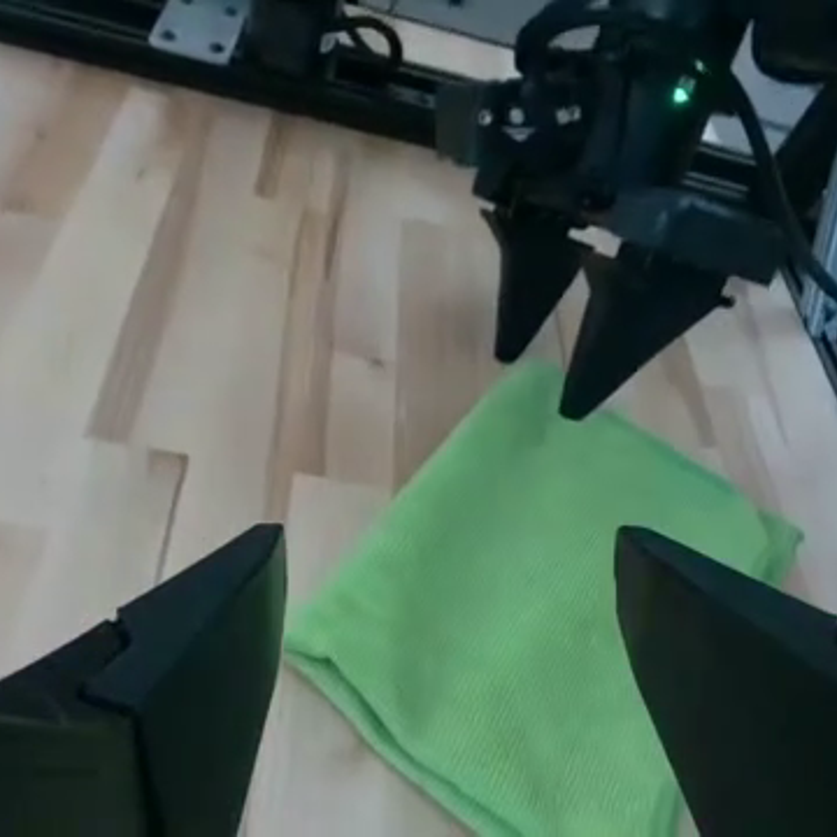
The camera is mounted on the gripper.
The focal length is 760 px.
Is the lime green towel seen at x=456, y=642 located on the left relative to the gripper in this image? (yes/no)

no

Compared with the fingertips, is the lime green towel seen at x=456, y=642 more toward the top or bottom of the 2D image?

bottom

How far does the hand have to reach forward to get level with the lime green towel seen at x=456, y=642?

14.9 cm

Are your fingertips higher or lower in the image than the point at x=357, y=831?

higher

